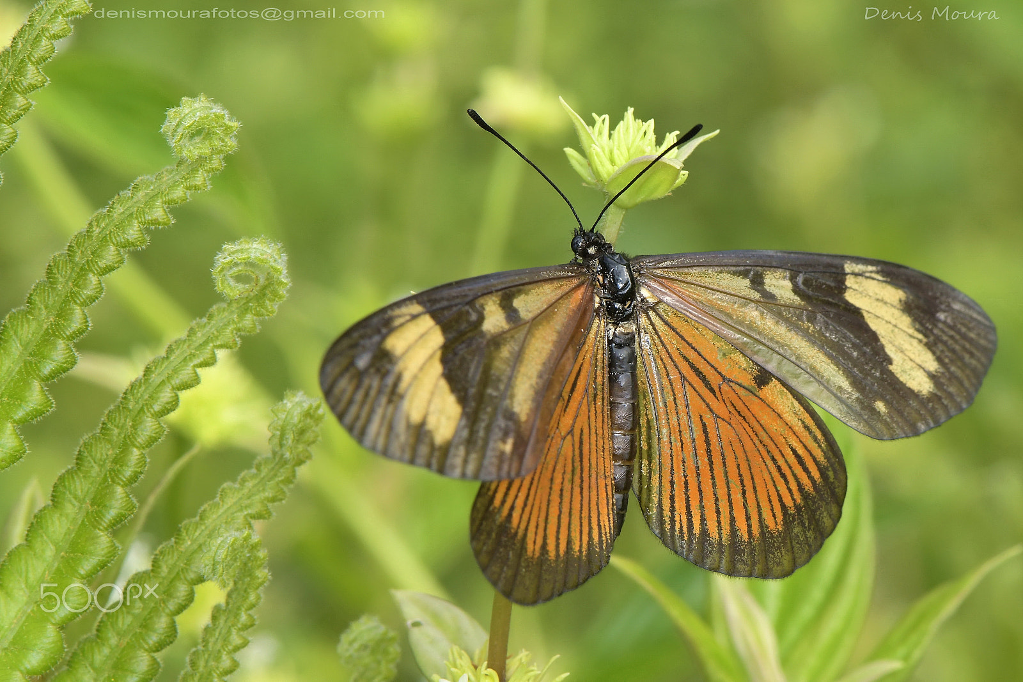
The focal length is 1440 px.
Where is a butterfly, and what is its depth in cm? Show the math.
Position in the image: (653, 399)
Edge pixels: (346, 424), (985, 368)
Size in pixels = √((985 − 346)² + (424 − 368)²) = 641 px
True size ≈ 5.9 cm
Distance from the camera = focal length × true size / size in pixels = 1440 × 5.9 / 641 = 13.3 cm
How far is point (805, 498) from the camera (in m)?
0.131
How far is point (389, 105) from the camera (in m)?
0.205
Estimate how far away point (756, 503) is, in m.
0.132
